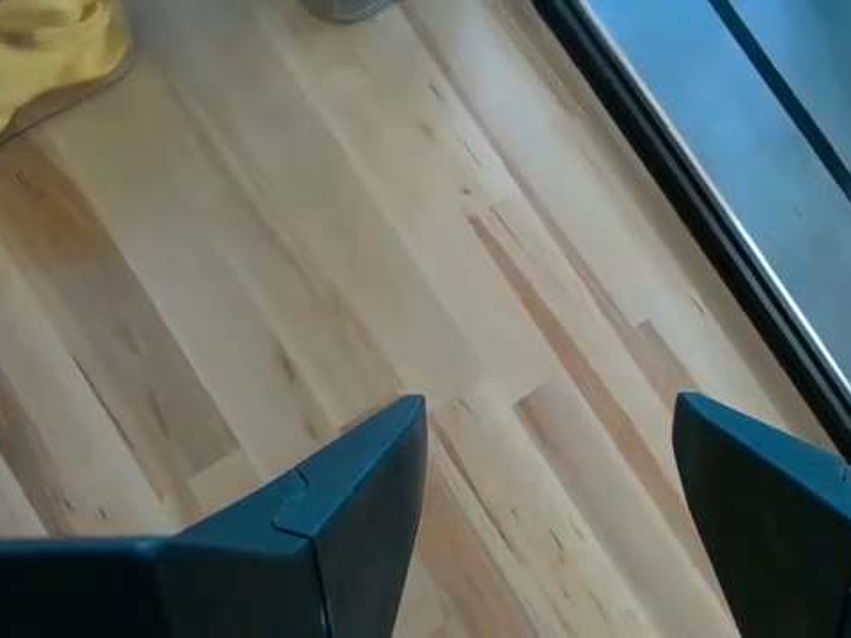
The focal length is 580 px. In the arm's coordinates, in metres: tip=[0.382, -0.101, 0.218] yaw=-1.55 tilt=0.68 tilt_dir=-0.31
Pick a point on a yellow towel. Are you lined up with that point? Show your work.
Yellow towel: at (15, 50)
Going straight down, the gripper lands at: (417, 459)
Error right in the image ≈ -0.205 m
Error up in the image ≈ 0.181 m
Image right, in the arm's axes = (cos(yaw), sin(yaw)) = (cos(-1.55), sin(-1.55)) = (0.021, -1.000)
Image up, in the arm's axes = (-sin(yaw), cos(yaw)) = (1.000, 0.021)
Move = error right × image right + error up × image up = -0.205 × (0.021, -1.000) + 0.181 × (1.000, 0.021) = (0.177, 0.209) m
New position = tip + move = (0.382, -0.101) + (0.177, 0.209) = (0.559, 0.108) m
Distance to move = √(0.177² + 0.209²) = 0.274 m
Lined up (within 0.02 m)? 0.274 ≥ 0.02, so no
